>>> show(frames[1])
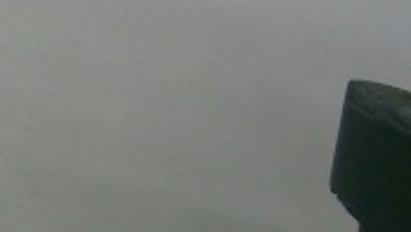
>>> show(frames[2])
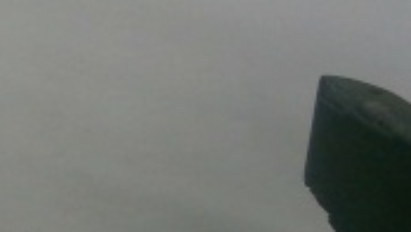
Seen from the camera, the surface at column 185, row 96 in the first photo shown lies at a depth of fifteen centimetres.
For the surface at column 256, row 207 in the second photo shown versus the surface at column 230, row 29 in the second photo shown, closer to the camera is the surface at column 256, row 207 in the second photo shown.
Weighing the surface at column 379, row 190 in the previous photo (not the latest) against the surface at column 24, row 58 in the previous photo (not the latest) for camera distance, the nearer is the surface at column 379, row 190 in the previous photo (not the latest).
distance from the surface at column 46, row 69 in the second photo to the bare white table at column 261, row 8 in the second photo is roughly seven centimetres
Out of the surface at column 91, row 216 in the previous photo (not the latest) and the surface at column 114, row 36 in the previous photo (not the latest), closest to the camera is the surface at column 91, row 216 in the previous photo (not the latest).
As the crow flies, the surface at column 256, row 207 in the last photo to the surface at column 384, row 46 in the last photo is seven centimetres.
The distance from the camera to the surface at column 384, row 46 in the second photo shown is seventeen centimetres.
